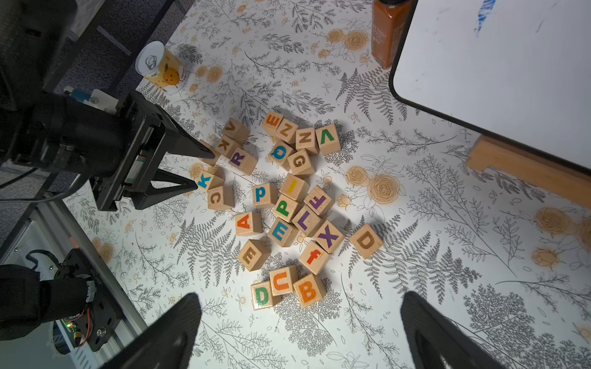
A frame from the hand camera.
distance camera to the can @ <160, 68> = 415 mm
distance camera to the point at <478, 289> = 232 mm
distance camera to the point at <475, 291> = 232 mm
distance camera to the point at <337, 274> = 278 mm
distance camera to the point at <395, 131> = 301 mm
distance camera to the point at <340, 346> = 257 mm
